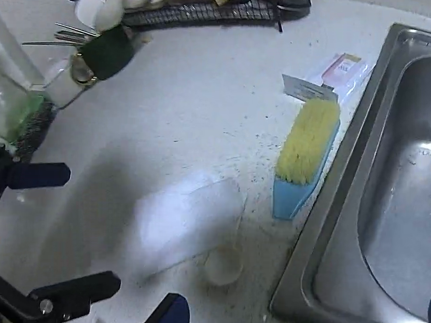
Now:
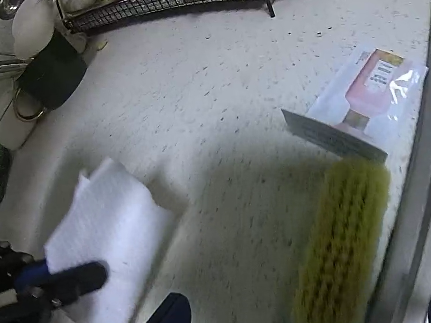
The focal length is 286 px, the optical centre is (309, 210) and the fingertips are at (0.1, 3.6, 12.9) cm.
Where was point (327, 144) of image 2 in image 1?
[307, 98]
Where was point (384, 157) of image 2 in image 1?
[337, 100]
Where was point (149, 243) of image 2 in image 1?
[177, 147]
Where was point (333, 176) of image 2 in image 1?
[307, 106]
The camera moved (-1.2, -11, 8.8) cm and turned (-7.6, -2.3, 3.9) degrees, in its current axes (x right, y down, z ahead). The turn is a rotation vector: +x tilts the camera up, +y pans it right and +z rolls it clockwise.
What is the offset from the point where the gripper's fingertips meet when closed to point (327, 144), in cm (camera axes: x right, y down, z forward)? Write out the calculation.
In image 1: (307, 98)
Lens distortion: too large to triangulate
Estimated depth ≈ 16.7 cm
Right of the camera = (x - centre x) × depth / focal length = (327 - 309) × 16.7 / 286 = 1.1 cm
Down from the camera = (y - centre y) × depth / focal length = (144 - 210) × 16.7 / 286 = -3.9 cm
From the fingertips = (right, down, depth) - fingertips = (1.1, -3.9, 16.7) - (0.1, 3.6, 12.9) = (1.0, -7.5, 3.8) cm
Is that point where the fingertips would close? no
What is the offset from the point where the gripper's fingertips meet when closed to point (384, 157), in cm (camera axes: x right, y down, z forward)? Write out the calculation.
In image 1: (337, 100)
Lens distortion: too large to triangulate
Estimated depth ≈ 14.5 cm
Right of the camera = (x - centre x) × depth / focal length = (384 - 309) × 14.5 / 286 = 3.8 cm
Down from the camera = (y - centre y) × depth / focal length = (157 - 210) × 14.5 / 286 = -2.7 cm
From the fingertips = (right, down, depth) - fingertips = (3.8, -2.7, 14.5) - (0.1, 3.6, 12.9) = (3.7, -6.3, 1.6) cm
Is that point where the fingertips would close? no
